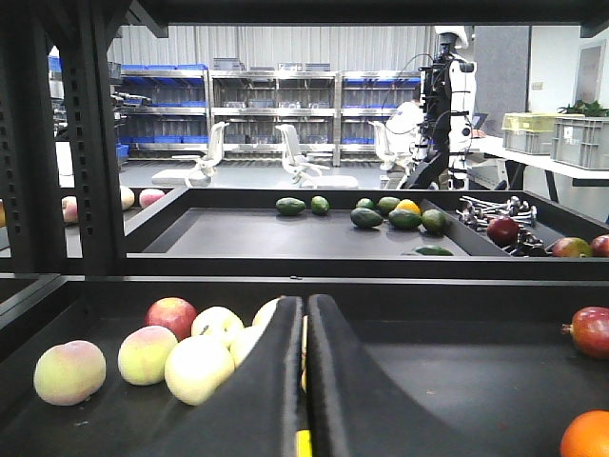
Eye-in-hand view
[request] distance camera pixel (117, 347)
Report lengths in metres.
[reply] 0.725 meters.
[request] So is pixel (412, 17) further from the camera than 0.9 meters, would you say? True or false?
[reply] True.
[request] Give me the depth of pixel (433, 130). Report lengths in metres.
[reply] 2.379 meters.
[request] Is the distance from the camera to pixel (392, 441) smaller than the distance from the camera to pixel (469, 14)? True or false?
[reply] True.
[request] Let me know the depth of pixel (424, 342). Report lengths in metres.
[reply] 0.742 meters.
